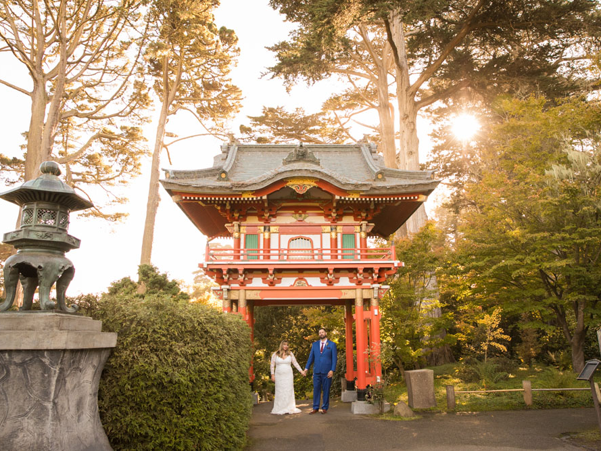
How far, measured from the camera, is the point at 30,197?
5.40m

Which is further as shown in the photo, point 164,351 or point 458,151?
point 458,151

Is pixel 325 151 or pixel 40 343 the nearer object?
pixel 40 343

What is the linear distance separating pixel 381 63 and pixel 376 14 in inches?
419

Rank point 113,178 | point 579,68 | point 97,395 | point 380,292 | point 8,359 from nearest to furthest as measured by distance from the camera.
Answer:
1. point 8,359
2. point 97,395
3. point 380,292
4. point 579,68
5. point 113,178

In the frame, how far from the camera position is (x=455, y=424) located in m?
9.51

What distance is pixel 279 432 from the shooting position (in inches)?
347

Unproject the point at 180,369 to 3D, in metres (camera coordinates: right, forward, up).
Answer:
(-1.72, 5.98, -2.07)

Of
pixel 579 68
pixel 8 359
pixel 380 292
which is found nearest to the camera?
pixel 8 359

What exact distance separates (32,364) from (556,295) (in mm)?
14078

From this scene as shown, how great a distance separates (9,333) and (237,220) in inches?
376

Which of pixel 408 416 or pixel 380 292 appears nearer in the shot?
pixel 408 416

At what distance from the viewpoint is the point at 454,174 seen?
2522 cm

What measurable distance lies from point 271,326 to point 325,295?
8.84 meters

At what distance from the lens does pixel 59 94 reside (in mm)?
18630

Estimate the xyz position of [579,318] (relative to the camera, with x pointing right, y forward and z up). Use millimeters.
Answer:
(8794, 12769, -2938)

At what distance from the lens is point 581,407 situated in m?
11.0

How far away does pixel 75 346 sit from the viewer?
4.90 m

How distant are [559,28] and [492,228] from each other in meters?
10.2

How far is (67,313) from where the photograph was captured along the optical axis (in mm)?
5369

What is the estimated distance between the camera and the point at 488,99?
2104 cm

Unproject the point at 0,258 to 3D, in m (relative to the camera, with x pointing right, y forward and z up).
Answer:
(-18.54, 26.08, -2.05)

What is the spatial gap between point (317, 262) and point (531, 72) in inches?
579
